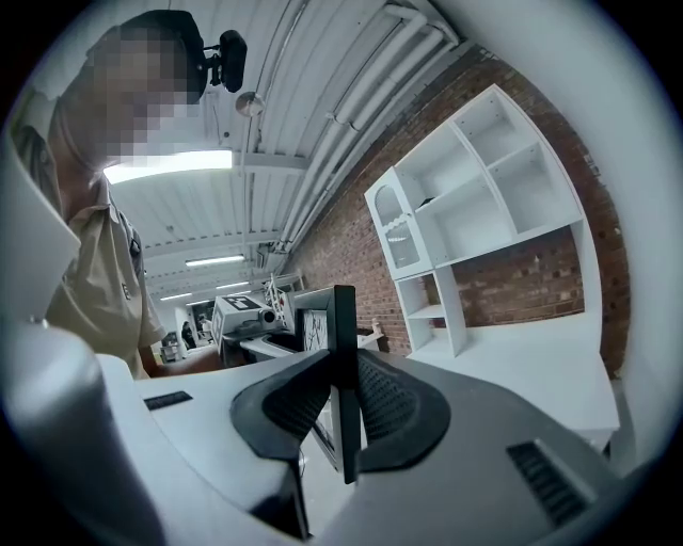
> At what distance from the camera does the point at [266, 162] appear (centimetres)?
146
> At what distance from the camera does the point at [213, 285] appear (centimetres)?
383
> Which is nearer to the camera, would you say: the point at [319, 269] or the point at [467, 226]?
point at [467, 226]
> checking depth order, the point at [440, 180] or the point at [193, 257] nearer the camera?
point at [440, 180]
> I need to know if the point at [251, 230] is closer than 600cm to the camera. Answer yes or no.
yes
